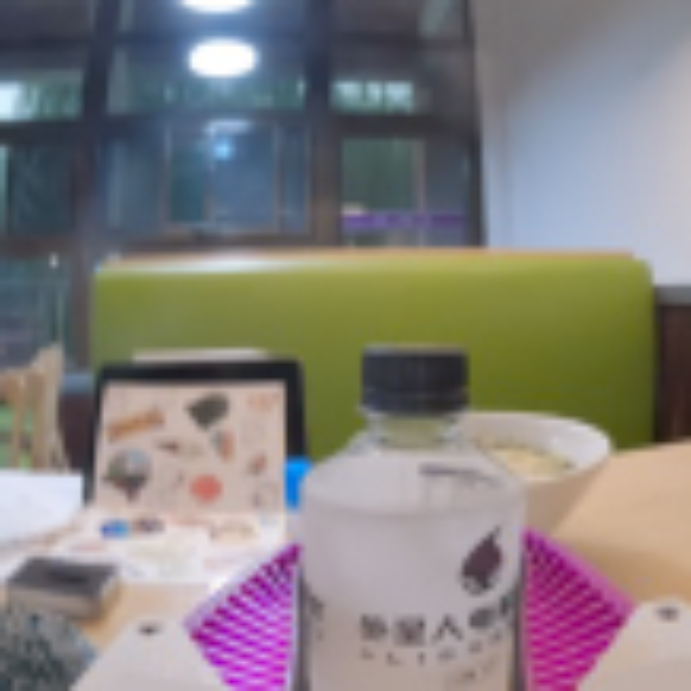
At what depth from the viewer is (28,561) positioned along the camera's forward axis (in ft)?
1.174

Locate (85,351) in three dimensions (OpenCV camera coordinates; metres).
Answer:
(-1.431, 0.047, 2.801)

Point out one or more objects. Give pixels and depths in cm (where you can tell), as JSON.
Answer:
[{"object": "patterned box", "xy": [193, 440], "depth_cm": 56.9}, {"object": "green booth seat", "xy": [377, 332]}, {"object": "tall white paper cup", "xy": [427, 599]}]

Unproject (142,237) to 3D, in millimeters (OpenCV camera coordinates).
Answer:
(-1112, -567, 2828)

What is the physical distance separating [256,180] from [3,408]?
1824 millimetres

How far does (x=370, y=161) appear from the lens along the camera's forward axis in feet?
9.788

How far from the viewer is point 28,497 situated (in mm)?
531

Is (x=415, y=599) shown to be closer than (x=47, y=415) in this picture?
Yes

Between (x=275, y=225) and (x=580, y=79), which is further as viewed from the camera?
(x=275, y=225)

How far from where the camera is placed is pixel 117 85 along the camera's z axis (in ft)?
8.863

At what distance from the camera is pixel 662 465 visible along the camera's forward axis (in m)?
0.580

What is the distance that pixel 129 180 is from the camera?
109.82 inches

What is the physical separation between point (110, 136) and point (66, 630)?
3.093m

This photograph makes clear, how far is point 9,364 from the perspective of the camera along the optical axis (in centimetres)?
268.7

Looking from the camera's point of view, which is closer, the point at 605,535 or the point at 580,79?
the point at 605,535

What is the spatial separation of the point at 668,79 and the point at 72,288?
9.492 ft

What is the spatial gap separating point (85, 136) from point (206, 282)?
222.1 cm

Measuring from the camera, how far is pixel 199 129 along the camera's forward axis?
284.1 cm
